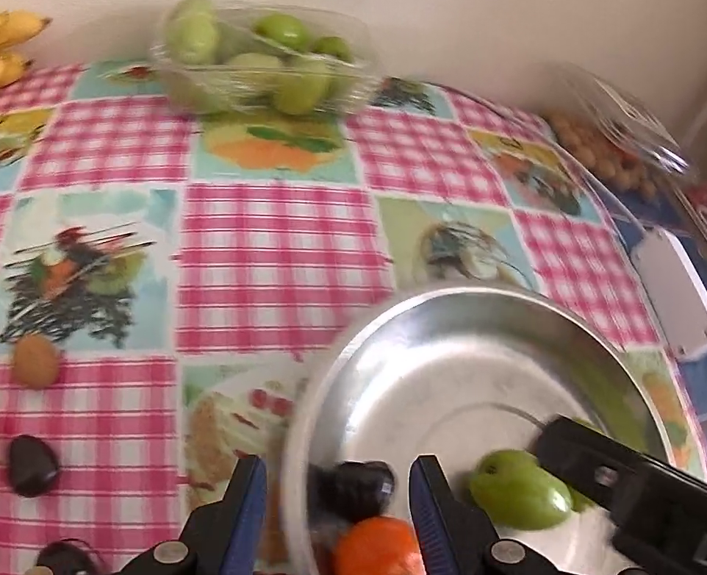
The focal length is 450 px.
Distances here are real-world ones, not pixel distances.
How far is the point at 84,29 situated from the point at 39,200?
0.742ft

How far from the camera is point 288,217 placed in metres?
0.284

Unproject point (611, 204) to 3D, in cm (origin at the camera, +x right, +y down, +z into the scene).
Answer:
(27.6, -9.8, 42.4)

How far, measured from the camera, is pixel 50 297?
0.210 metres

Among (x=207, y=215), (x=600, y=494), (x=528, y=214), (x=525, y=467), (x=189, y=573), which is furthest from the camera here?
(x=528, y=214)

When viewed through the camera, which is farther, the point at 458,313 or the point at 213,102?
the point at 213,102

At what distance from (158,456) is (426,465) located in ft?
0.443

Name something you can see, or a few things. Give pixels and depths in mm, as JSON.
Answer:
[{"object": "dark fruit", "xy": [358, 489], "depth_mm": 176}, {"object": "brown fruit", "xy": [36, 359], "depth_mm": 170}, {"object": "plum", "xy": [31, 467], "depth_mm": 143}, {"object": "checked cloth", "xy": [262, 244], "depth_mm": 266}, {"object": "green fruit", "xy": [517, 497], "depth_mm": 181}, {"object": "steel bowl", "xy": [483, 318], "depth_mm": 253}]

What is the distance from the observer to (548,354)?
0.862 feet

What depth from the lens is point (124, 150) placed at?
0.287 metres

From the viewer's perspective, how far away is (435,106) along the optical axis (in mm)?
432

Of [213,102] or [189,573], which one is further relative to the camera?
[213,102]

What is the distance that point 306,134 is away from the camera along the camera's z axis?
1.129ft

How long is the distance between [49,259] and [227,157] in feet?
0.458

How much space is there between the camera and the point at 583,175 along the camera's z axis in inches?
17.27

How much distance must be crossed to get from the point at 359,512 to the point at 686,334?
0.324 metres

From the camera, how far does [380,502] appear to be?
0.177 m

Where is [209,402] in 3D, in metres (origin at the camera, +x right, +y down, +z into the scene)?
(-0.069, 0.054, 0.202)
